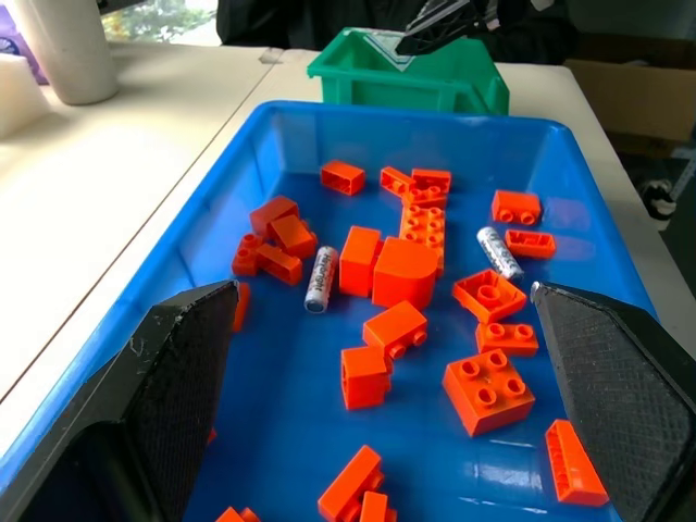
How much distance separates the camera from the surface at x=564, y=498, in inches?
6.9 in.
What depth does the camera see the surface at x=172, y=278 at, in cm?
21.2 cm.
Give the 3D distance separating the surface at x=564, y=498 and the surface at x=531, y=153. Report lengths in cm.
24.0 cm.
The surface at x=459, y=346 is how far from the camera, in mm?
235 mm.
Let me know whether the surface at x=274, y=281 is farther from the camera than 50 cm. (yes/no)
No.
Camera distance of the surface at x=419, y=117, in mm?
322 mm.
